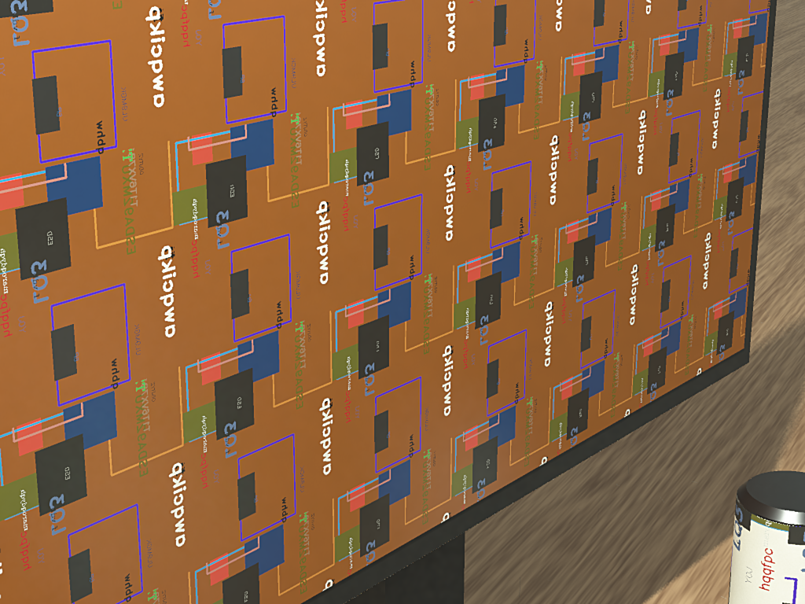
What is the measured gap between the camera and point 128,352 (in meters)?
0.461

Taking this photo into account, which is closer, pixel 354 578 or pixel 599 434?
pixel 354 578

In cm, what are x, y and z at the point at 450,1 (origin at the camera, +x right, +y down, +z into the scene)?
(1.8, -11.1, 55.4)

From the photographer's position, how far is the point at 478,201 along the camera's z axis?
59.3 cm

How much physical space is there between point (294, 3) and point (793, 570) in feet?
1.147

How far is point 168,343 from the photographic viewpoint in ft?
1.553

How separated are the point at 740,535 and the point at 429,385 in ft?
0.605

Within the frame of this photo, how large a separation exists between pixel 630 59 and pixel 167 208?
280mm

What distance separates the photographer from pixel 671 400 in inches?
30.12

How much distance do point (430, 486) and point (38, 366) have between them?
8.48 inches

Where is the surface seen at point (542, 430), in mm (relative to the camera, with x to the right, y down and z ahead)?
(63, 57, 668)

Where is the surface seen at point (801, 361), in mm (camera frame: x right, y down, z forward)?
(330, 49, 1235)

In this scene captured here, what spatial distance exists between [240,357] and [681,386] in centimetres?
33.5

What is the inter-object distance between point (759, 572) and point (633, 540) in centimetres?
25.5

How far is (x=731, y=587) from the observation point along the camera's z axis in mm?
696

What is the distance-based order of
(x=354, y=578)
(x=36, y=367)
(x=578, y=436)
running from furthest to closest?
(x=578, y=436) → (x=354, y=578) → (x=36, y=367)

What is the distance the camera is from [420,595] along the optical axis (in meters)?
0.634

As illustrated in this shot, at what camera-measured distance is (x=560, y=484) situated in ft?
3.300

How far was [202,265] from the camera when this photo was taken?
0.478 m

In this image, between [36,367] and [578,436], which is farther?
[578,436]

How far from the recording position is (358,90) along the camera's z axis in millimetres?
522

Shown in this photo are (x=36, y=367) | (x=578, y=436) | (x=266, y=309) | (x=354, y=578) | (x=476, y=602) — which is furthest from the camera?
(x=476, y=602)
